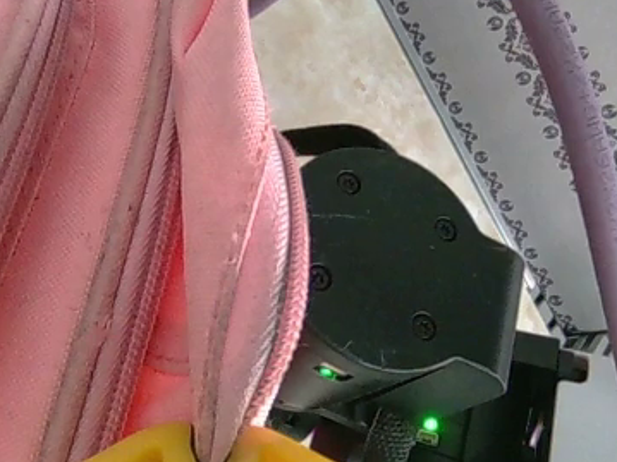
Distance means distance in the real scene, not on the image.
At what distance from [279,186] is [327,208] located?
0.06 m

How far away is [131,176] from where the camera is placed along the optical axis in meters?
0.13

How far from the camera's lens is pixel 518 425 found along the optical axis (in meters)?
0.23

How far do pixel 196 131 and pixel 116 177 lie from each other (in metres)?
0.03

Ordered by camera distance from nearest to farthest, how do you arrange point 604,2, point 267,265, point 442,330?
point 267,265
point 442,330
point 604,2

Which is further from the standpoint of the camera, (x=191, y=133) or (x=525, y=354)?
(x=525, y=354)

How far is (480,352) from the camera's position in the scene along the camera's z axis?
6.36 inches

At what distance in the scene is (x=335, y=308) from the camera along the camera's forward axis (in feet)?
0.50

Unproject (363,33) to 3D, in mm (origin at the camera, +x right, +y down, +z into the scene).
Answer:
(48, -177, 617)

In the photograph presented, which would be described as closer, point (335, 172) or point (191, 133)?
point (191, 133)

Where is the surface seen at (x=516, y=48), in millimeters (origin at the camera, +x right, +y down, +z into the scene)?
(197, -175, 680)

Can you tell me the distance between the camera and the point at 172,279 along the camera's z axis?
12.4cm

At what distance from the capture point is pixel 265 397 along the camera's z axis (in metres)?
0.09

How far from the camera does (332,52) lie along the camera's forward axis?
1.910 ft

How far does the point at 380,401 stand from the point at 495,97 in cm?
57.8

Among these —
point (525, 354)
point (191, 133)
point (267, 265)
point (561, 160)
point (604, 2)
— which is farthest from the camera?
point (561, 160)

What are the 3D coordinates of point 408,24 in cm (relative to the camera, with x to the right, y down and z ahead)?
(10.3, -21.7, 73.0)

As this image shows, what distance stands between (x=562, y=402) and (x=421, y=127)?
439 mm

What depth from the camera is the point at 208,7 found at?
0.12m

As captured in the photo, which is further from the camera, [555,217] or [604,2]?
[555,217]

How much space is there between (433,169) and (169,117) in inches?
20.88

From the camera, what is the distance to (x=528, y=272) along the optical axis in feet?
2.45

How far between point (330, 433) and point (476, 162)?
58.1 centimetres
